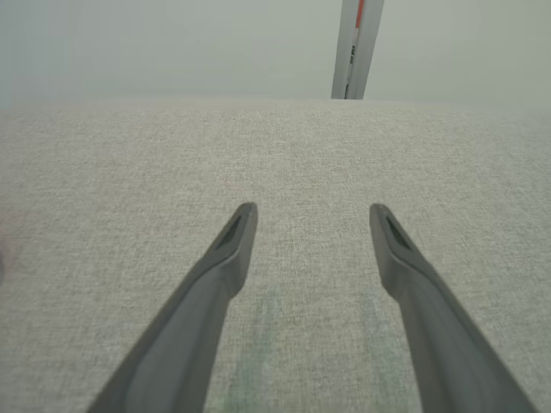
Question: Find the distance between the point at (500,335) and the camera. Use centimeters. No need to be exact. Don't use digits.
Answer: twelve centimetres

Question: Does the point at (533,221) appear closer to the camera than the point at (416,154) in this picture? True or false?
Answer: true

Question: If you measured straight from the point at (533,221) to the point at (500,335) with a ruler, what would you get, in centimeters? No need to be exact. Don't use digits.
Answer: ten centimetres

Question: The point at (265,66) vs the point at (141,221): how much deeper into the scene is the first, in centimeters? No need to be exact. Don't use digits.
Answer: thirty-nine centimetres

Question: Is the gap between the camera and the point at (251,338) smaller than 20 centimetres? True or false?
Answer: true

